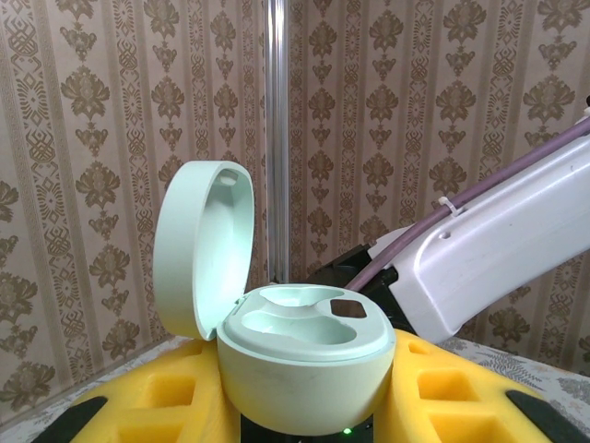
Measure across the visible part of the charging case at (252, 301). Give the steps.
True size ≈ 5.5 cm
Edges: (161, 207), (365, 417)
Size in the image = sqrt((365 - 161)^2 + (417 - 207)^2) = 293 px
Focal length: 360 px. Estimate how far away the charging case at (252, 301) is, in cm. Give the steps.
Distance from the camera = focal length * true size / size in the image = 360 * 5.5 / 293 = 6.8 cm
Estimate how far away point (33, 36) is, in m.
0.46
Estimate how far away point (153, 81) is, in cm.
60.6
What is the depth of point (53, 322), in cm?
53.1
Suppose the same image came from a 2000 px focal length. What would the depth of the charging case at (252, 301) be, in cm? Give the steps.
Distance from the camera = focal length * true size / size in the image = 2000 * 5.5 / 293 = 37.5 cm
